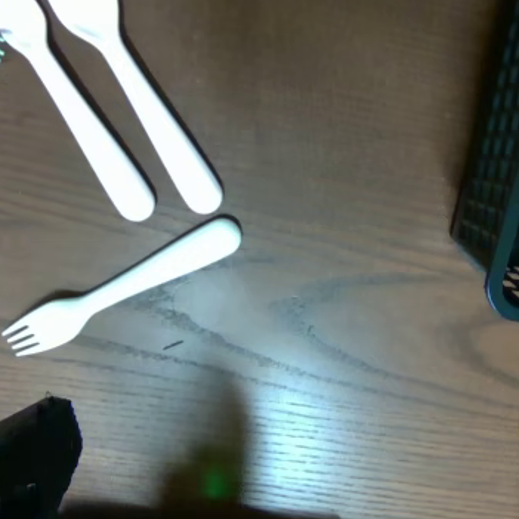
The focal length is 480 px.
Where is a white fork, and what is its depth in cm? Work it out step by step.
Position in the image: (52, 323)
Endpoints: (12, 345), (239, 231)
Span in the image = √((239 - 12)² + (345 - 231)²) = 254 px
Physical span ≈ 15.9 cm
Distance from the camera = focal length × physical span / span in the image = 480 × 15.9 / 254 = 30.0 cm
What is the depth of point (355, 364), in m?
0.318
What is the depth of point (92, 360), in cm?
30.4
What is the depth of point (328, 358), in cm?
31.5
